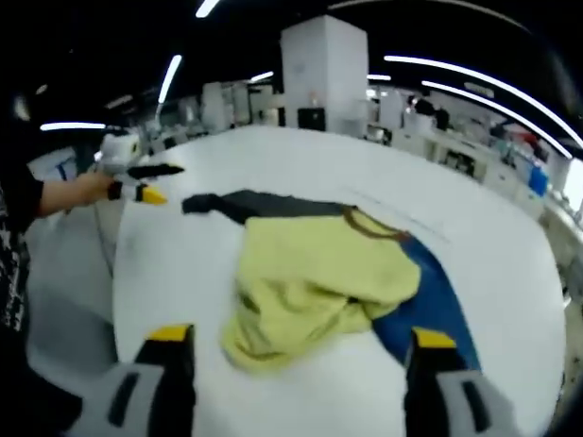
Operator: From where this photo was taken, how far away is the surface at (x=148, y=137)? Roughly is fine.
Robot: 4267 millimetres
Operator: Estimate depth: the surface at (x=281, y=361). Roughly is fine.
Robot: 164 millimetres
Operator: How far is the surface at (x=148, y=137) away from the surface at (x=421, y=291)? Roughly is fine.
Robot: 6402 millimetres
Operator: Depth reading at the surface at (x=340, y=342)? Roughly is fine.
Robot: 179 millimetres
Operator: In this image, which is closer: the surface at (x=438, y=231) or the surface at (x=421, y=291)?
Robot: the surface at (x=421, y=291)
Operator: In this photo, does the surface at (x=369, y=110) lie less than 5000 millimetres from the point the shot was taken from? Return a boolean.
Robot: true
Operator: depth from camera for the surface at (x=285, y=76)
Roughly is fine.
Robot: 2707 millimetres
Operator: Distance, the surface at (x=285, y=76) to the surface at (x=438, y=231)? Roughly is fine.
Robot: 3414 millimetres
